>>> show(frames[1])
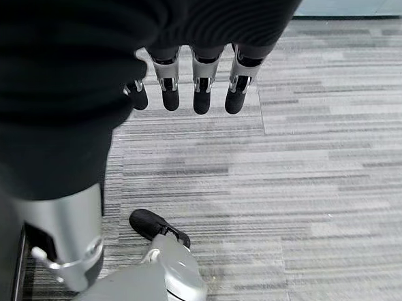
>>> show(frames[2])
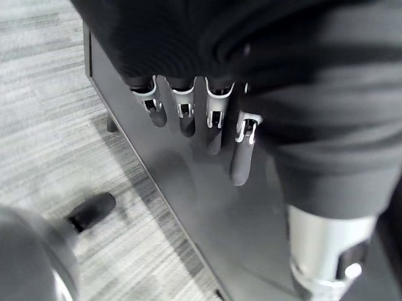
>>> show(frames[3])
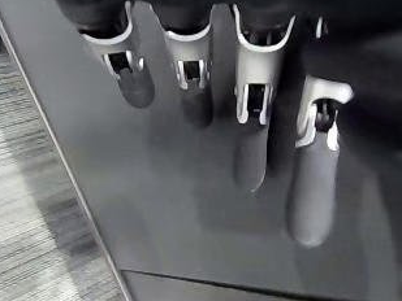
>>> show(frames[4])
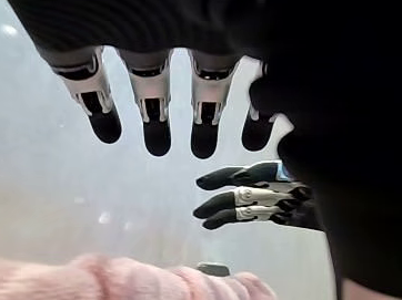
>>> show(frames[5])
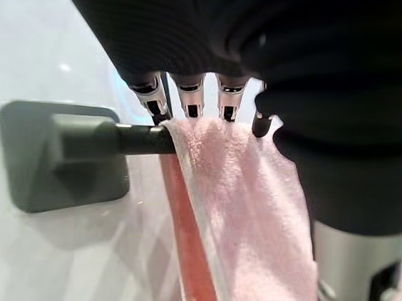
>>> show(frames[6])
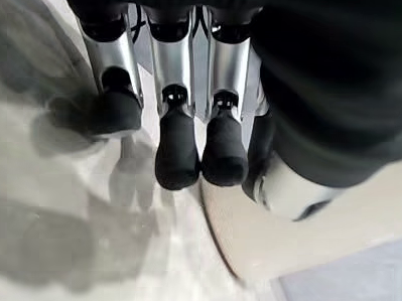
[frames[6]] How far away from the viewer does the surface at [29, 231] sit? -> 7.0 cm
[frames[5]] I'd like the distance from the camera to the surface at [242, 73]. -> 9.2 cm
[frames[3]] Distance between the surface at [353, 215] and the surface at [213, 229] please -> 10.3 cm
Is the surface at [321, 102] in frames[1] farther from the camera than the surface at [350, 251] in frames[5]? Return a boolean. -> true
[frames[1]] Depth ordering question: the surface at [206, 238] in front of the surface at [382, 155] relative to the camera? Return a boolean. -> true
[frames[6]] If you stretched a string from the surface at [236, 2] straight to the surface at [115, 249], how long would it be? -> 7.6 cm
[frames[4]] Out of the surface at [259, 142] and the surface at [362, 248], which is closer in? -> the surface at [362, 248]
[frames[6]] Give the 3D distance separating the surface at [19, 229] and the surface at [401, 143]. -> 8.1 cm
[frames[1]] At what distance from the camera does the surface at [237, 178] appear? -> 63.7 cm
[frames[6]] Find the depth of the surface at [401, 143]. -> 6.4 cm
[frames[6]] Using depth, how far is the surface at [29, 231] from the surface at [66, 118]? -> 4.4 cm
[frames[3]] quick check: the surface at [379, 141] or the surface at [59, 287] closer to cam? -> the surface at [379, 141]
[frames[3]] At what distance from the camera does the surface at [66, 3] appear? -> 10.2 cm
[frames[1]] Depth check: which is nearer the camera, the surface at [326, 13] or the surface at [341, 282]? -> the surface at [341, 282]
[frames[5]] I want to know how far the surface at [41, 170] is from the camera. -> 13.8 cm
